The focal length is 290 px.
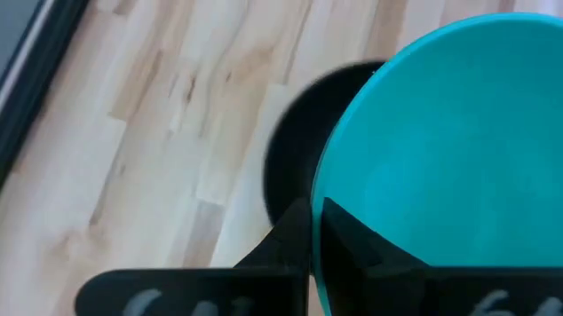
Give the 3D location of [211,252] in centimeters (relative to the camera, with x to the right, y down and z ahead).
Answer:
(-7.1, 9.7, 29.4)

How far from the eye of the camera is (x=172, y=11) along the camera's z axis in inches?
13.31

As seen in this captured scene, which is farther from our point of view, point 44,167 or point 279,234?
point 44,167

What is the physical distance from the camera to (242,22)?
339mm

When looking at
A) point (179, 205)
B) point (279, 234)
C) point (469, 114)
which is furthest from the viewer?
point (179, 205)

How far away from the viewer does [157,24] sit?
335 mm

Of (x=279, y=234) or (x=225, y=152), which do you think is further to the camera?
(x=225, y=152)

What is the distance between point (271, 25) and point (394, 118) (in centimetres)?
26.6

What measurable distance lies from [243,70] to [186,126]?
0.090 metres

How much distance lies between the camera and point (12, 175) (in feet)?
0.983

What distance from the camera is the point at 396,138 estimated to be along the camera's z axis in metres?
0.127

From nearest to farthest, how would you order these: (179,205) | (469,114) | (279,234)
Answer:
(279,234), (469,114), (179,205)

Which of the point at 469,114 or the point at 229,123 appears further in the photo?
the point at 229,123

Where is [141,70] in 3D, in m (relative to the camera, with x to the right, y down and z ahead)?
(-0.157, -0.099, 0.325)

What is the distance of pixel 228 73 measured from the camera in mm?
328

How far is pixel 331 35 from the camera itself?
34.0 cm

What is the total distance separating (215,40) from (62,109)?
0.602 feet

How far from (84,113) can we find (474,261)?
0.369 meters

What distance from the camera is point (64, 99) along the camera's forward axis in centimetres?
31.6

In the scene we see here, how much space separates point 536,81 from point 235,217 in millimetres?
257

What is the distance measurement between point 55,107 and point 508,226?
40.8 centimetres

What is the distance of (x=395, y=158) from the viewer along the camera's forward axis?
13.0cm

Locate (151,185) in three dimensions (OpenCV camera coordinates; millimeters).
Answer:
(-137, 29, 304)
